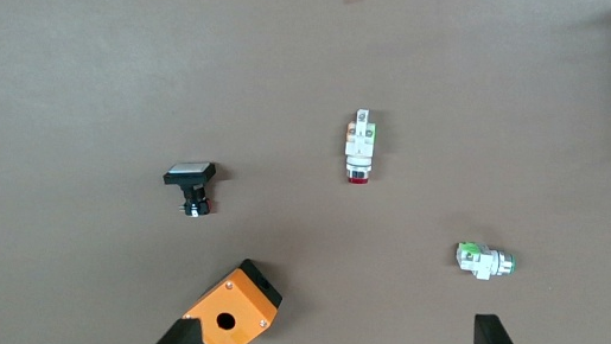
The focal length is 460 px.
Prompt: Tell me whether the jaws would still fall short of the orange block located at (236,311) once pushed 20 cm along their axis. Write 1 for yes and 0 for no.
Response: 1

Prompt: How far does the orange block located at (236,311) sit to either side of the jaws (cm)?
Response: Left: 14.0 cm

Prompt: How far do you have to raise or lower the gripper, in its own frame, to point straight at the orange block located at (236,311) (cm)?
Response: Down: 14.4 cm

